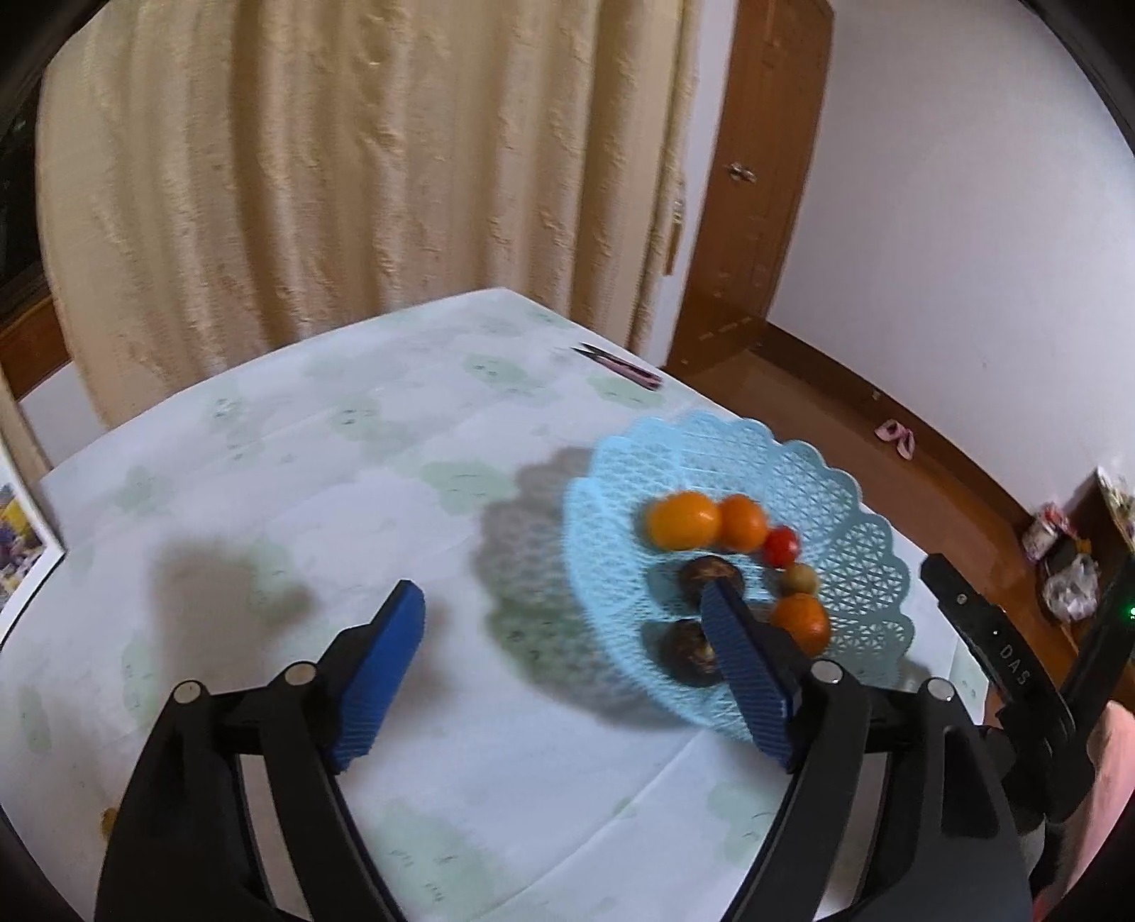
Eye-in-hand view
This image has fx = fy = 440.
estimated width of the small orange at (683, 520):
4.4 centimeters
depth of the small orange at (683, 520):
24.6 centimeters
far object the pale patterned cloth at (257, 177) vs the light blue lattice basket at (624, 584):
the pale patterned cloth
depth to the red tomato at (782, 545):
25.3 centimeters
